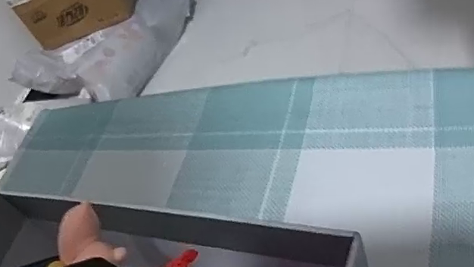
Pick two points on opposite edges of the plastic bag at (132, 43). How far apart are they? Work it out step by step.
True span ~ 41.7 cm
Opposite edges: (50, 92), (192, 8)
Span in pixels = sqrt((192 - 50)**2 + (92 - 8)**2) = 165 px
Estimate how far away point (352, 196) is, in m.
0.212
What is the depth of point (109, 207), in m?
0.187
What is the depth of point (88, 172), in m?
0.305
